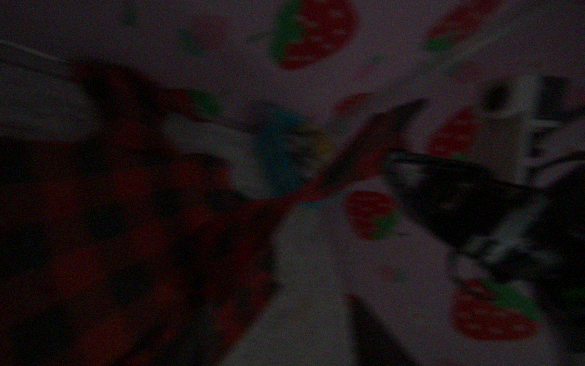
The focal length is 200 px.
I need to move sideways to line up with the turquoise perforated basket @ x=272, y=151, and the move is 1.0 in to the left.
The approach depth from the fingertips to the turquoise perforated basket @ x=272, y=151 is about 17.5 in.
